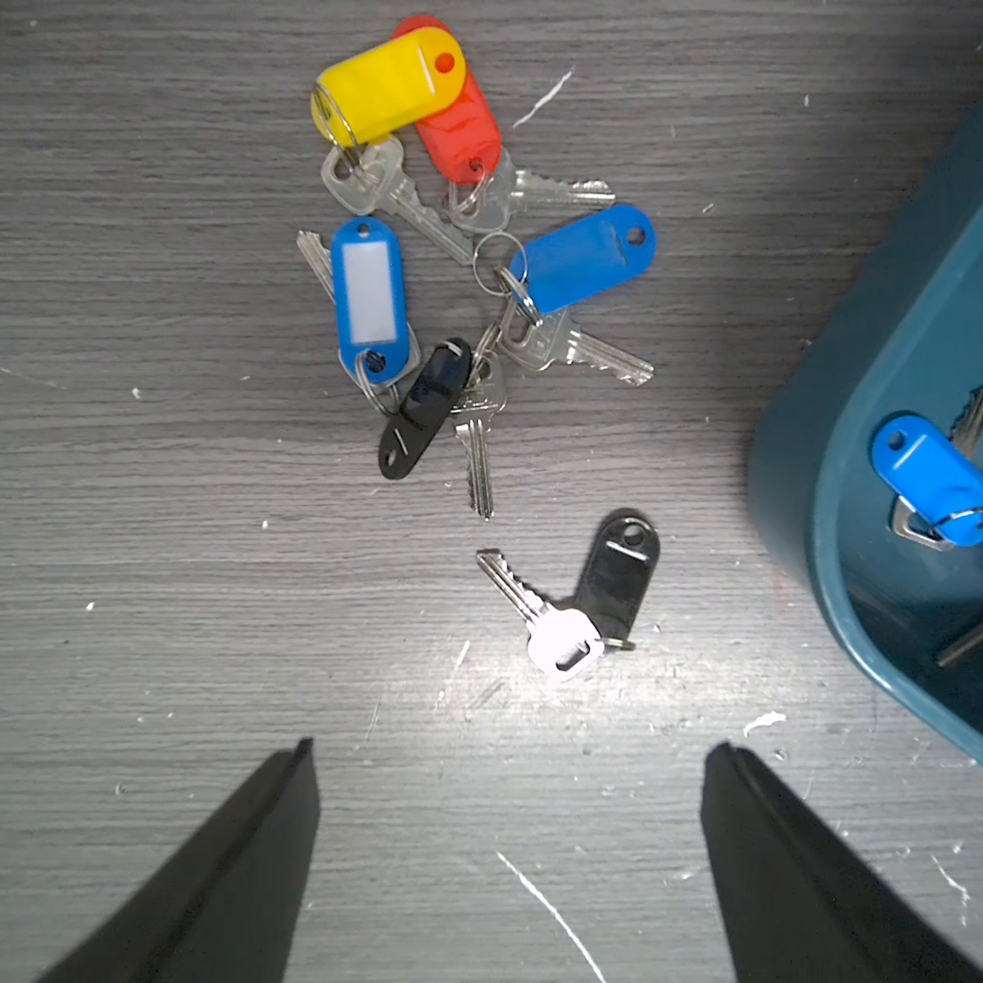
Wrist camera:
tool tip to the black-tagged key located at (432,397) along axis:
10 cm
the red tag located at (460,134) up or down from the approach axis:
Up
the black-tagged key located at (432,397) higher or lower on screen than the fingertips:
Higher
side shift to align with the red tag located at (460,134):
Left: 1 cm
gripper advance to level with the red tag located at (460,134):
13 cm
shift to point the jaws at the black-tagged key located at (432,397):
Left: 2 cm and up: 3 cm
